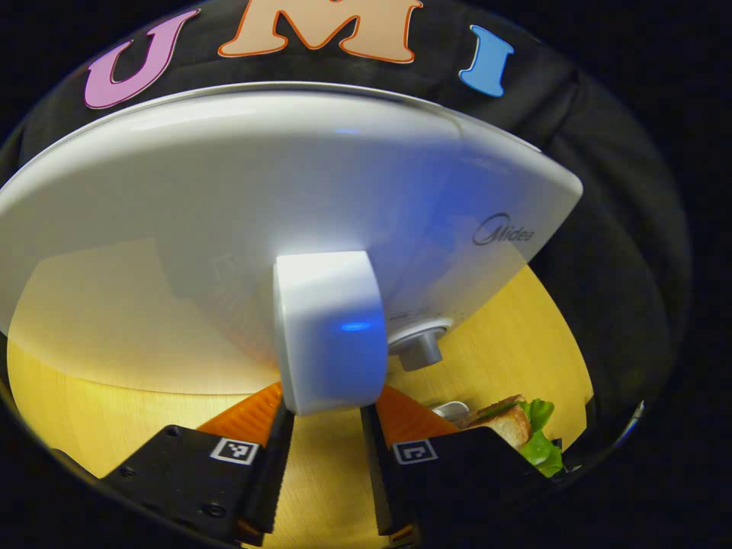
depth from camera for the microwave near (223,221)
[cm]
4.7
Okay, the spot at pixel (492,313) versus the spot at pixel (239,441): which one's closer to the camera?
spot at pixel (239,441)
How far off is the spot at pixel (381,110) from the microwave near (223,221), in cm?
4.5
Determine whether the spot at pixel (356,439) or the spot at pixel (381,110) is closer to the camera.
spot at pixel (381,110)
What's the length of the vector from the spot at pixel (239,441) to the spot at pixel (355,417), in cm?
17.8
The spot at pixel (356,439) and the spot at pixel (396,336): distance, in cm?
16.1
Which of these two is further from the camera: the spot at pixel (396,336), the spot at pixel (355,417)?
spot at pixel (355,417)
the depth at the spot at pixel (415,387), in cm?
24.8
